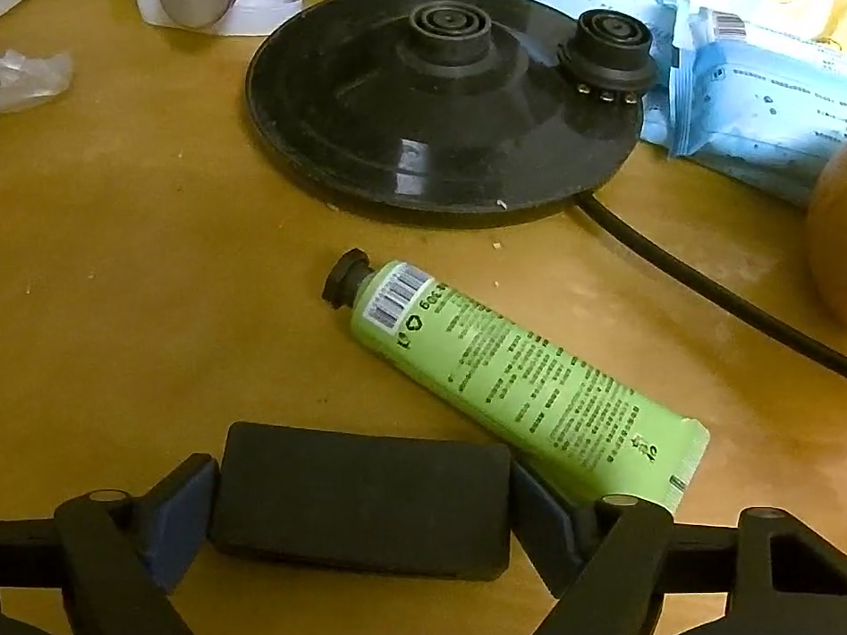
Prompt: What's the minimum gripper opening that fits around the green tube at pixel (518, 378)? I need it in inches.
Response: That'd be about 1.0 in.

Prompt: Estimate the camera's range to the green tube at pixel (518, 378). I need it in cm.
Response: The camera is 12.7 cm from the green tube at pixel (518, 378).

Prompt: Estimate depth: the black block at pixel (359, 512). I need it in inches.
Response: 4.5 in from the camera.

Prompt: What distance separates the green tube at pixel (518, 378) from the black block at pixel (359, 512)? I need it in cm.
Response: I get 4.9 cm.

